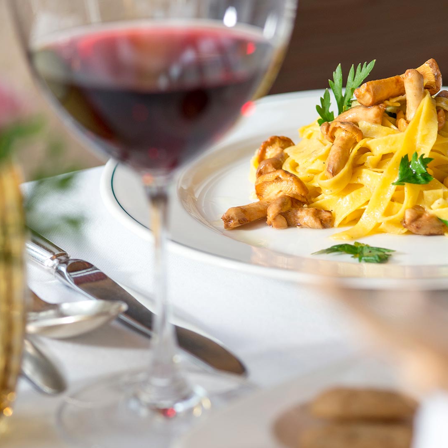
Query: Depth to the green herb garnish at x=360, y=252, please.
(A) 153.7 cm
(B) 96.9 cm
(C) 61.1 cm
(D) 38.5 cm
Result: C
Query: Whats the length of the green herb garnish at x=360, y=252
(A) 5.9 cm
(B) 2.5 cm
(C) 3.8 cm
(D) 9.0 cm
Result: C
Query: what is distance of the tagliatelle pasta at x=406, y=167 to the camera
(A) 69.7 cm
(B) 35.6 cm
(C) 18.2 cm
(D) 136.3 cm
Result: A
